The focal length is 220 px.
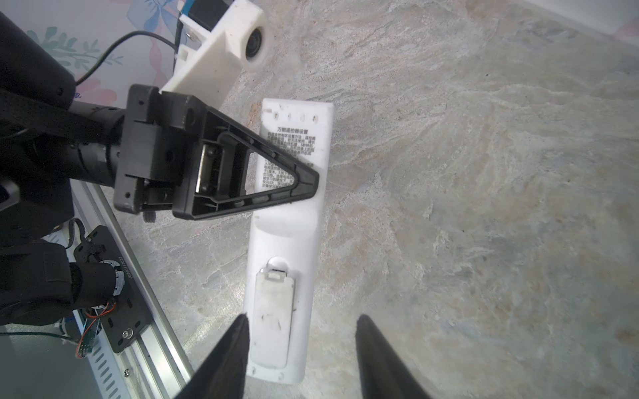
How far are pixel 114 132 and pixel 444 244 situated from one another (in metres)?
0.349

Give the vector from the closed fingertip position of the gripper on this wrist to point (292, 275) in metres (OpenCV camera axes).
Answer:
(-0.006, -0.004, 0.053)

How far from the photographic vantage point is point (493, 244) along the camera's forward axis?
275 mm

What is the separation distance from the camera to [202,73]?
15.3cm

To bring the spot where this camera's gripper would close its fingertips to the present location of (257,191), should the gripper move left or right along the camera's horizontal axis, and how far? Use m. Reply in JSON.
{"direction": "left", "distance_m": 0.029}

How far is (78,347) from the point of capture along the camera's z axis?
13.20 inches

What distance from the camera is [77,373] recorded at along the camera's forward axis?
1.153 feet

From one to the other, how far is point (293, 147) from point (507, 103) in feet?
1.145

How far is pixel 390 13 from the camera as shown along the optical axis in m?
0.391

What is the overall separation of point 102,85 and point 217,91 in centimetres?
46.5

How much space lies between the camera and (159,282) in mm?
361

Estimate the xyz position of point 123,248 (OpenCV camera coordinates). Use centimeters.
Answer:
(-31.4, 8.0, 39.4)

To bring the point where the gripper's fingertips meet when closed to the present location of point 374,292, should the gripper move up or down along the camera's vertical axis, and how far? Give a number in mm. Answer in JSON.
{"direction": "down", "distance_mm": 63}

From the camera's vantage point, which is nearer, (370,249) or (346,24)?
(370,249)

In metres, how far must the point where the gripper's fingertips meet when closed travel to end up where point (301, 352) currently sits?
0.071

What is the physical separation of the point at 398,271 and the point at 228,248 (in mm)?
249

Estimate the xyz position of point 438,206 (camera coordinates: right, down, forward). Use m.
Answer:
(0.182, 0.009, 0.299)

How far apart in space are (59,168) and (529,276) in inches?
17.88

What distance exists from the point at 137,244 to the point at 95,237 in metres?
0.087

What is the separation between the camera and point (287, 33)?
1.418 ft

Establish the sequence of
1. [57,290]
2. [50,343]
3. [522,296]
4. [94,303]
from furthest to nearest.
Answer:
[50,343], [94,303], [57,290], [522,296]

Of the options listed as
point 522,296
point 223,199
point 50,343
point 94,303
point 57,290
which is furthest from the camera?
point 50,343

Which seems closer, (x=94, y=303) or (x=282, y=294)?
(x=282, y=294)

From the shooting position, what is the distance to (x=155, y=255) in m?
0.375

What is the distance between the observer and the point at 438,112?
0.330 metres

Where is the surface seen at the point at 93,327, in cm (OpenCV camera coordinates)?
(-33.4, 19.2, 35.7)
